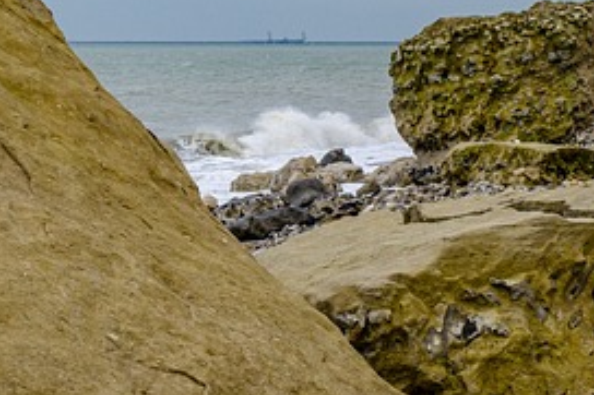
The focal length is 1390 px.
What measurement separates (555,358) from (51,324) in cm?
301

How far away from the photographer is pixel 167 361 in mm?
4254

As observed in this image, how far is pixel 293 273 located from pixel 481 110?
46.6ft

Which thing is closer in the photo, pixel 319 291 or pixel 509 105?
pixel 319 291

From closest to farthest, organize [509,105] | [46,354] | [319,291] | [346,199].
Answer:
[46,354] < [319,291] < [346,199] < [509,105]

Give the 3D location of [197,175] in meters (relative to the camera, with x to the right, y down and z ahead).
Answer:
(-1.82, -0.40, 25.49)

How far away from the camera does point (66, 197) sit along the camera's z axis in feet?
15.2

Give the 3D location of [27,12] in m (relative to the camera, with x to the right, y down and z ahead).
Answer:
(-1.06, -0.73, 5.35)

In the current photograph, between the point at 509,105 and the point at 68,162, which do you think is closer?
the point at 68,162

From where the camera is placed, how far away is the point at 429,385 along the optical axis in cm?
625

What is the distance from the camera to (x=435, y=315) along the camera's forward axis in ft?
20.8

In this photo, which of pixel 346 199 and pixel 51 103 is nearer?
pixel 51 103

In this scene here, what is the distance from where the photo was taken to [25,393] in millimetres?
3936

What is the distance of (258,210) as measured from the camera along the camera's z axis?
56.3ft

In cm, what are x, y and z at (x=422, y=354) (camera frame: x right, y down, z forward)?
(55, 69, 625)

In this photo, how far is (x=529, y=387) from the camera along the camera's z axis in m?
6.36

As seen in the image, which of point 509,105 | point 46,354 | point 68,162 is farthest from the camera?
point 509,105

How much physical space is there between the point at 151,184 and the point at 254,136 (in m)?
31.3

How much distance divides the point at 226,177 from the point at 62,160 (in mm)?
20257

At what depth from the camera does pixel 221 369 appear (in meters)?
4.36

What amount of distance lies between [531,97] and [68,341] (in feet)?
57.5

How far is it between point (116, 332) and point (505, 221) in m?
2.96

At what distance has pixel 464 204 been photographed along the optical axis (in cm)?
822
